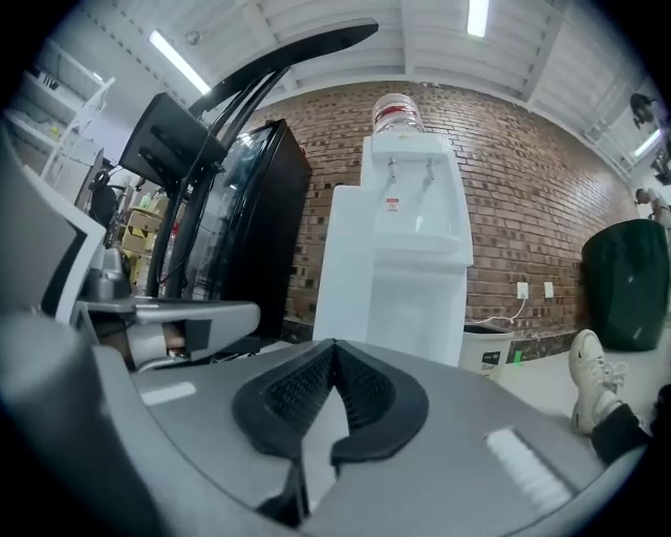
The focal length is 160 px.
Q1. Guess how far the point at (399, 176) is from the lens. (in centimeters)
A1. 42.1

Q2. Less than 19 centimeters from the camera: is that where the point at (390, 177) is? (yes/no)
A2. No.

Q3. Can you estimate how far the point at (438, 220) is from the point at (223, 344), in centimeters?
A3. 47.5

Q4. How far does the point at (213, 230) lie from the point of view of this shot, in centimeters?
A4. 49.7

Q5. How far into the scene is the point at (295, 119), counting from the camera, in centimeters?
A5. 113.7

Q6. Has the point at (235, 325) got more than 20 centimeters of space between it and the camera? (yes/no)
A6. No.

